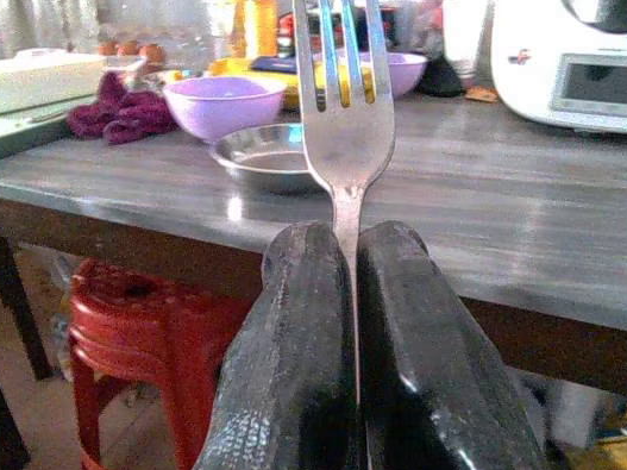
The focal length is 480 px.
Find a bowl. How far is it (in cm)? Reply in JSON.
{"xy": [211, 106], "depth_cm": 51.4}
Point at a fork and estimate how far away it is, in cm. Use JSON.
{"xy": [349, 135], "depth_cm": 11.8}
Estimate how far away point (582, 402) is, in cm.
77.1
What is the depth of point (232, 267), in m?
0.393
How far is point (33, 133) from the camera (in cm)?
56.8
